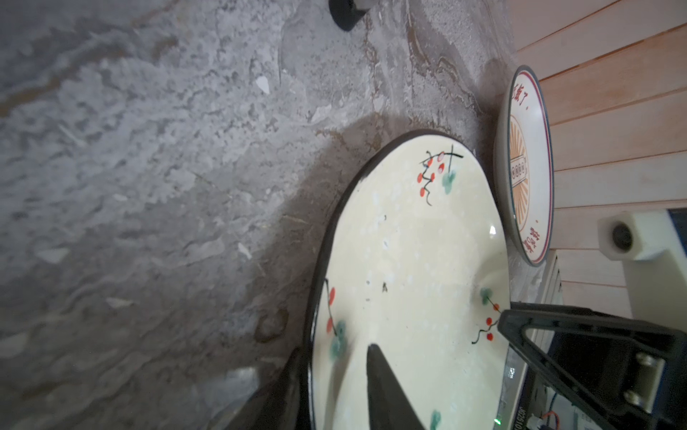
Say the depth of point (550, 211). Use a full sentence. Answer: The camera is separated from point (550, 211) by 30.9 centimetres.
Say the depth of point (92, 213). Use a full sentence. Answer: The camera is separated from point (92, 213) by 6.0 centimetres.
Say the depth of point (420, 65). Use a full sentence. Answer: The camera is separated from point (420, 65) by 15.8 centimetres.
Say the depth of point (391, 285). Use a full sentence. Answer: The camera is separated from point (391, 285) by 12.1 centimetres.
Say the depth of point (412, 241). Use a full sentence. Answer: The camera is separated from point (412, 241) by 13.2 centimetres.
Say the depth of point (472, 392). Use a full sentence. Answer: The camera is separated from point (472, 392) by 16.8 centimetres.
